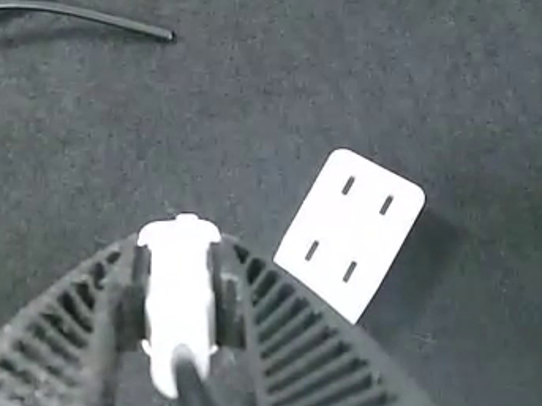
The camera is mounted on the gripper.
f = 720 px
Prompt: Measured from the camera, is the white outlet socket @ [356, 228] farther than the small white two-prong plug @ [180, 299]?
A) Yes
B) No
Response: A

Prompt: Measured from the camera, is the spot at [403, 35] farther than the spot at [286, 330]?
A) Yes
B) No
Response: A

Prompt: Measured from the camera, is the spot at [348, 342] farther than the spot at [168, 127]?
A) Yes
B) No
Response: B

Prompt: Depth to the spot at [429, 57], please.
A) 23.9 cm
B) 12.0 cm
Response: A

